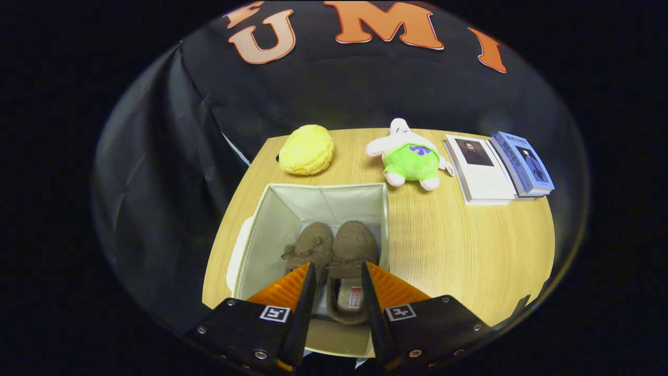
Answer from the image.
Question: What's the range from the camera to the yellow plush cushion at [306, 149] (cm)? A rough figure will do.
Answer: about 42 cm

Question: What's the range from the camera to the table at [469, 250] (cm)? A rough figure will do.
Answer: about 28 cm

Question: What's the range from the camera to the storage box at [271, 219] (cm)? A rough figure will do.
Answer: about 27 cm

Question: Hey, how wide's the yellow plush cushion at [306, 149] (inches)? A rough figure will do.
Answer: about 6 in

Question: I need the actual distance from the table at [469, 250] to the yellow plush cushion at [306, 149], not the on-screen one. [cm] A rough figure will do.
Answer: about 48 cm

